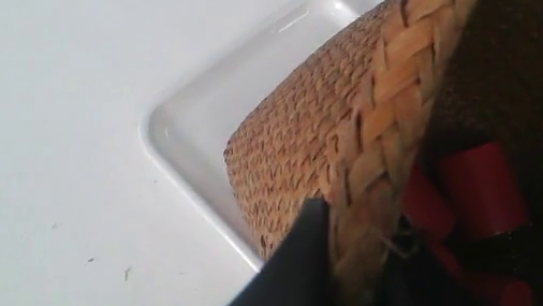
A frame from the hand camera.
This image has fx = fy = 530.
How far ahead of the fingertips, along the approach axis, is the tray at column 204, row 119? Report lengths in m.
0.234 m
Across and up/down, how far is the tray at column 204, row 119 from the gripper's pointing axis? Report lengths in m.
0.093 m to the left / 0.069 m down
